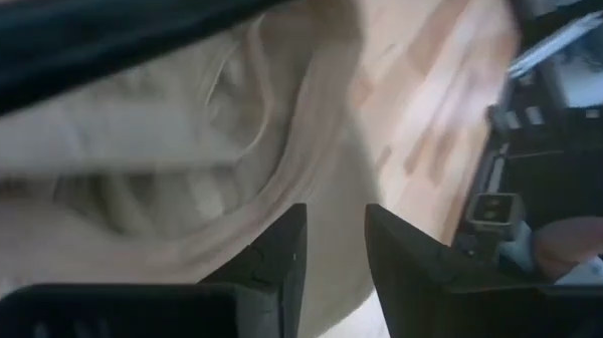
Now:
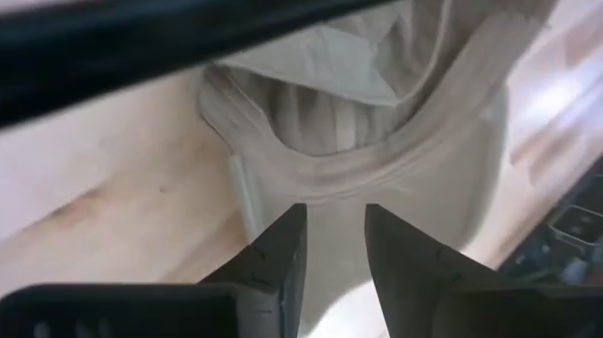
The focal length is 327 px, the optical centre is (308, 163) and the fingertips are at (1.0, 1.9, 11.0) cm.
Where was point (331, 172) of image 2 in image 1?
[203, 249]
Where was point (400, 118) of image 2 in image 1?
[268, 167]
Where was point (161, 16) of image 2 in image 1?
out of view
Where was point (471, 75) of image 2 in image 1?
[318, 106]
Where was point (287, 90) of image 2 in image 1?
[112, 183]
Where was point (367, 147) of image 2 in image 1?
[241, 208]
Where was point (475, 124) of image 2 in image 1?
[337, 149]
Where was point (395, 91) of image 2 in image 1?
[240, 142]
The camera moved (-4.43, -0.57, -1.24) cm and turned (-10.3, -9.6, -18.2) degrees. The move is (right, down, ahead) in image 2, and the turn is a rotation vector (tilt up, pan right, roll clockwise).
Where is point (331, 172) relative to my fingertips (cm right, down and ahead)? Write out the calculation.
Same point in image 1: (203, 249)
Lens distortion: small
Corrected for the turn = (203, 249) rotated by (10.3, 9.6, 18.2) degrees = (251, 161)
Shift in x = 251 − 331 = -80 px
Pixels from centre = 251 − 308 = -57 px
Depth = (focal length × move right − pixels from centre × move ahead) ÷ shift = (327 × (-4.43) − (-57) × (-1.24)) ÷ (-80) = (-1448.61 − 70.68) ÷ (-80) = -1519.29 ÷ (-80) = 19.0 cm
Right of the camera = (x − centre x) × depth ÷ focal length = (331 − 308) × 19.0 ÷ 327 = 1.3 cm
Down from the camera = (y − centre y) × depth ÷ focal length = (172 − 163) × 19.0 ÷ 327 = 0.5 cm
From the fingertips = (right, down, depth) − fingertips = (1.3, 0.5, 19.0) − (1.0, 1.9, 11.0) = (0.3, -1.4, 8.0) cm
Between the fingers? no
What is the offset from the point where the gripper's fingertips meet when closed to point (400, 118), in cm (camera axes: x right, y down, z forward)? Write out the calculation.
Same point in image 1: (268, 167)
Lens distortion: small
Corrected for the turn = (268, 167) rotated by (10.3, 9.6, 18.2) degrees = (332, 105)
Shift in x = 332 − 400 = -68 px
Pixels from centre = 332 − 308 = 24 px
Depth = (focal length × move right − pixels from centre × move ahead) ÷ shift = (327 × (-4.43) − 24 × (-1.24)) ÷ (-68) = (-1448.61 − (-29.76)) ÷ (-68) = -1418.85 ÷ (-68) = 20.9 cm
Right of the camera = (x − centre x) × depth ÷ focal length = (400 − 308) × 20.9 ÷ 327 = 5.9 cm
Down from the camera = (y − centre y) × depth ÷ focal length = (118 − 163) × 20.9 ÷ 327 = -2.9 cm
From the fingertips = (right, down, depth) − fingertips = (5.9, -2.9, 20.9) − (1.0, 1.9, 11.0) = (4.9, -4.8, 9.9) cm
Between the fingers? no
